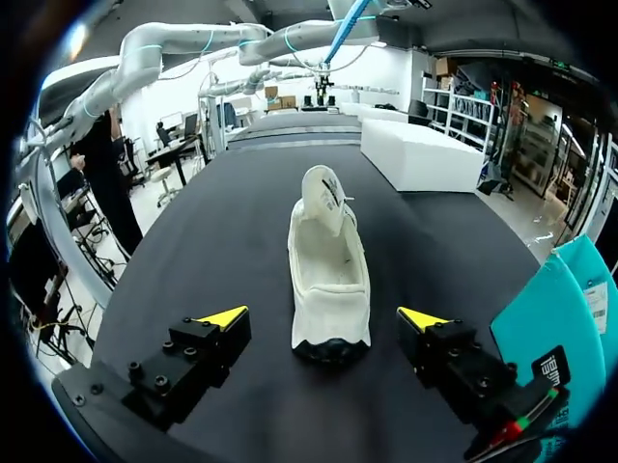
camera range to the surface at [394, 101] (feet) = 12.3
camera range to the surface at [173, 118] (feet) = 11.1
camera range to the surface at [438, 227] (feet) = 1.3
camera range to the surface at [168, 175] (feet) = 6.5
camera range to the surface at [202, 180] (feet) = 2.0
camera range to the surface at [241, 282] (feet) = 0.9
